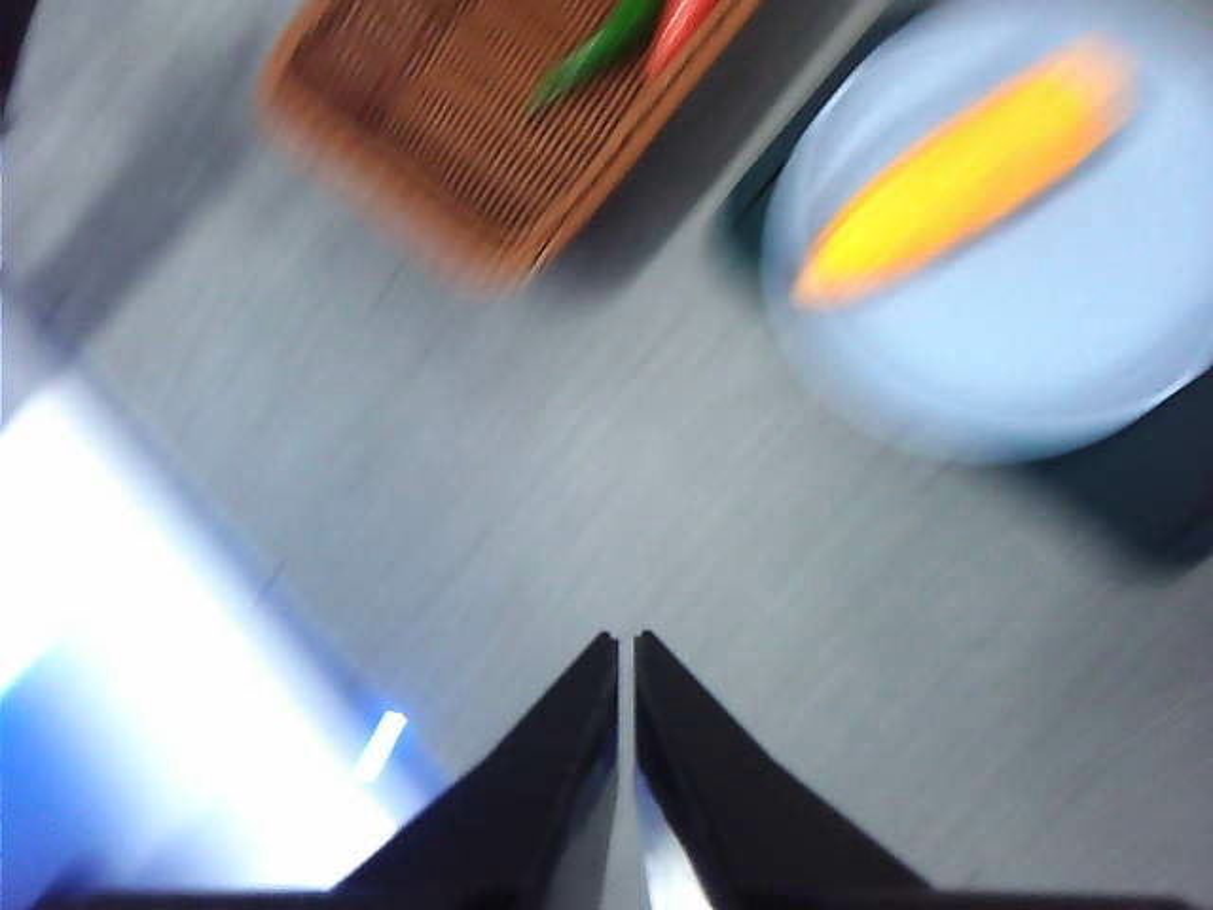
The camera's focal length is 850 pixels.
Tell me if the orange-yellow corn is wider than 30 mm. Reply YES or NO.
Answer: YES
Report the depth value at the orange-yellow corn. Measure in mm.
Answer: The orange-yellow corn sits about 354 mm away.
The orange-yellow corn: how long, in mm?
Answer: It's about 184 mm long.
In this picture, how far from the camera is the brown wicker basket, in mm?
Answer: That's 467 mm.
